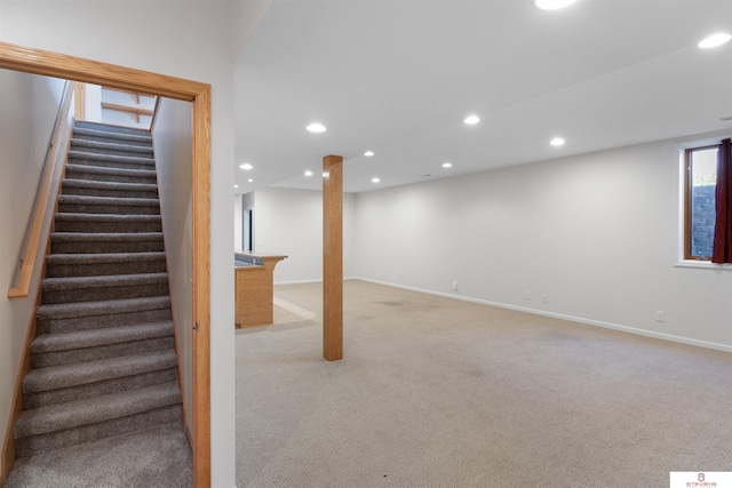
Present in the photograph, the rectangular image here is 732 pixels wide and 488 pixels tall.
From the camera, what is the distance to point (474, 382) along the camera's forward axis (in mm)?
3150

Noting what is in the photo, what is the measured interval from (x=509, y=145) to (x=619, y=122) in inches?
47.5

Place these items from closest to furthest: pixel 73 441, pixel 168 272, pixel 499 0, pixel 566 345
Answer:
pixel 499 0 → pixel 73 441 → pixel 168 272 → pixel 566 345

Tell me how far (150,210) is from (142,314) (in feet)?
4.30

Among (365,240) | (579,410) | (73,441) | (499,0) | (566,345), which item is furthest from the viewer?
(365,240)

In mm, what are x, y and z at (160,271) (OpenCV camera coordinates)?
(-1854, 248, 3289)

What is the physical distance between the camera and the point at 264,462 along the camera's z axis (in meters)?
2.05

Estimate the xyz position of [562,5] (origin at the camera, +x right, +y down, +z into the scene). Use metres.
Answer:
(0.74, -0.90, 1.38)

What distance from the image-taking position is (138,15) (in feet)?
5.25

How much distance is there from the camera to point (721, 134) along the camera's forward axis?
3990 millimetres

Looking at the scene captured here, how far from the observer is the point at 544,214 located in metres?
5.67

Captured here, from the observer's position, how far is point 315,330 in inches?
191

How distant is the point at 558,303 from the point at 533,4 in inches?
199

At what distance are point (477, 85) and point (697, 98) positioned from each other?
232 centimetres

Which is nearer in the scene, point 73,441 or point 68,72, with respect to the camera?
point 68,72

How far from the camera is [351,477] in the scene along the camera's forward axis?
1.93 meters

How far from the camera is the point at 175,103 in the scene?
9.52ft

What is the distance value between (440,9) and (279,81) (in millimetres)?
1060

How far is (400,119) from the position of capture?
278 centimetres

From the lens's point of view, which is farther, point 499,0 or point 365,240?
point 365,240

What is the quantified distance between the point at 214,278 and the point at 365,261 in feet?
26.5

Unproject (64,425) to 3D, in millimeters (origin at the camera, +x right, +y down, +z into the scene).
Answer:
(-1808, 1091, 2186)
